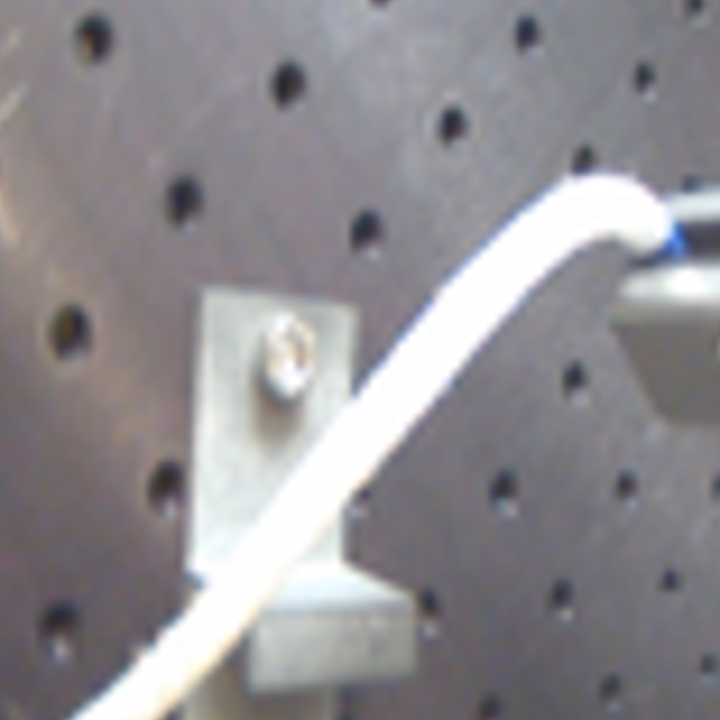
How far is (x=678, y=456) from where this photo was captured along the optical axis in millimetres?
217

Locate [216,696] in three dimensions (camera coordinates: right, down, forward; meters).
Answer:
(-0.024, 0.041, 0.155)

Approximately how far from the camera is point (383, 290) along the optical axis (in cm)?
17.5

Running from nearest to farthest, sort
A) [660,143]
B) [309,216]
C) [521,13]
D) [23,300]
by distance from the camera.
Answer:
[23,300], [309,216], [521,13], [660,143]

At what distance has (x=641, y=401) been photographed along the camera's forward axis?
209mm

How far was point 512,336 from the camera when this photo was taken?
0.190 m

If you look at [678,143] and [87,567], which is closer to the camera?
[87,567]

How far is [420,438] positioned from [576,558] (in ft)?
0.149

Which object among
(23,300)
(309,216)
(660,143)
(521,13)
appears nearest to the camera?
(23,300)

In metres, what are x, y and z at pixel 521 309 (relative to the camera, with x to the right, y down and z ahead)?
(0.032, -0.008, 0.191)

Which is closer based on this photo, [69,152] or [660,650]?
[69,152]

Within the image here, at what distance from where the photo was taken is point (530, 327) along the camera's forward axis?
0.193m

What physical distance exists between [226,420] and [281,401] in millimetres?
10

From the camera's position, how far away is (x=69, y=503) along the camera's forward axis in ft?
0.481

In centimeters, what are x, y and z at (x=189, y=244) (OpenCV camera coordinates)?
(-2.8, -1.4, 15.6)

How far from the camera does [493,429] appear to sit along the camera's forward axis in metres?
0.189

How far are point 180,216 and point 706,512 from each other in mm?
136

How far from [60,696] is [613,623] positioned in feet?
0.395

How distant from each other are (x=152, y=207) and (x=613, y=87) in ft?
0.345

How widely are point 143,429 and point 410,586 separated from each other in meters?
0.056

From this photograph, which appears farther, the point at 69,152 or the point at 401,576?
the point at 401,576

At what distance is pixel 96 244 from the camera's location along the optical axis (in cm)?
14.8

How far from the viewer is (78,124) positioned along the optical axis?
0.145 meters
